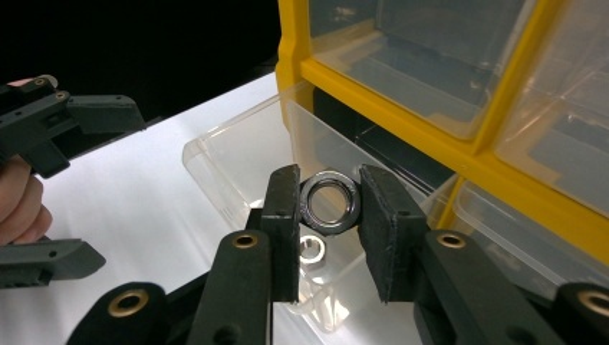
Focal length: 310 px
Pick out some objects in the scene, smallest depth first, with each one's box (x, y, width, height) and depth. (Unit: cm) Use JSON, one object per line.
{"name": "clear plastic drawer", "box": [497, 0, 112, 216], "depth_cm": 11.0}
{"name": "yellow drawer cabinet", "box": [276, 0, 333, 266], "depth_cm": 11.5}
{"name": "clear plastic drawer", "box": [454, 183, 155, 116], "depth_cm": 12.8}
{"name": "clear plastic drawer", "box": [309, 0, 227, 138], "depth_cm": 13.2}
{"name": "clear plastic drawer", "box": [182, 85, 266, 259], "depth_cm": 21.0}

